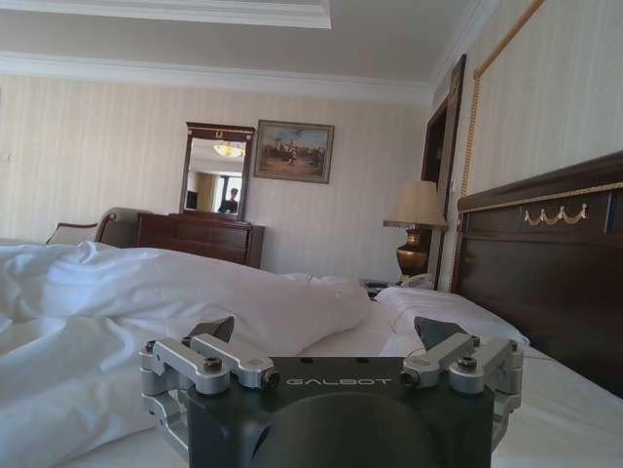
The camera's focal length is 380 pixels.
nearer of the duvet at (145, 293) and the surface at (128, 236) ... duvet at (145, 293)
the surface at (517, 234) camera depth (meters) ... 1.39
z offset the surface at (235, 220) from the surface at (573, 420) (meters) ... 3.35
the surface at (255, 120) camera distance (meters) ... 4.03
